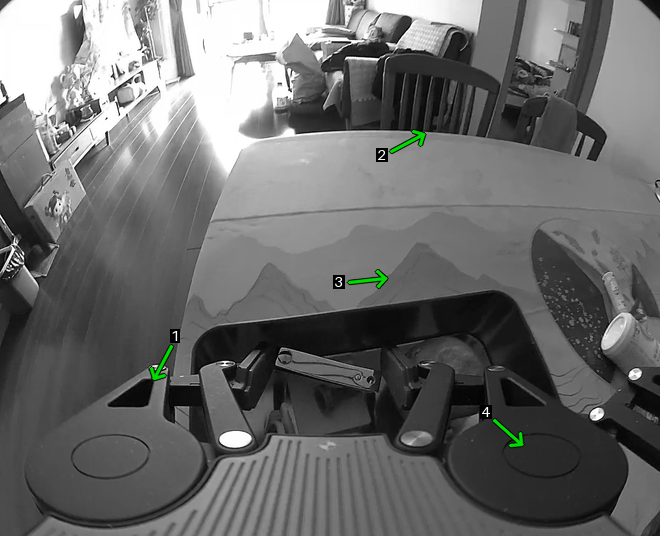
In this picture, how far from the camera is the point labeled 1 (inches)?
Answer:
3.4 inches
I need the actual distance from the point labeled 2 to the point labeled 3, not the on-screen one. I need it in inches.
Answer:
12.0 inches
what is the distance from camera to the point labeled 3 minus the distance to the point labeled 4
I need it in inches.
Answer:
7.9 inches
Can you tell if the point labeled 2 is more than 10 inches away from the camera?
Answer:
yes
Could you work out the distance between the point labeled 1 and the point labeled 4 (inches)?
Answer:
4.1 inches
